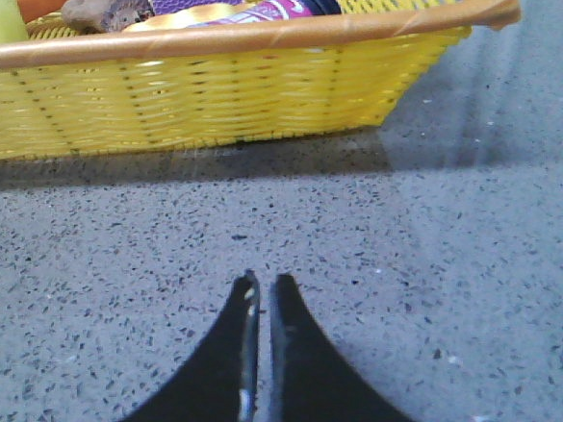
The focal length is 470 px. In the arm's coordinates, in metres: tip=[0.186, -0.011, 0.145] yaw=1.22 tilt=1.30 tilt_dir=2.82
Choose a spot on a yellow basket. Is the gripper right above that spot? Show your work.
Yellow basket: at (61, 92)
Going straight down, the gripper lands at: (275, 394)
Offset right in the picture ≈ -0.076 m
Offset up in the picture ≈ 0.099 m
Picture right, in the arm's axes = (cos(yaw), sin(yaw)) = (cos(1.22), sin(1.22)) = (0.344, 0.939)
Picture up, in the arm's axes = (-sin(yaw), cos(yaw)) = (-0.939, 0.344)
Move = offset right * picture right + offset up * picture up = -0.076 * (0.344, 0.939) + 0.099 * (-0.939, 0.344) = (-0.119, -0.037) m
Target = tip + move = (0.186, -0.011) + (-0.119, -0.037) = (0.067, -0.048) m
Distance to move = sqrt((-0.119)^2 + (-0.037)^2) = 0.125 m
Lined up (within 0.02 m)? 0.125 >= 0.02, so no
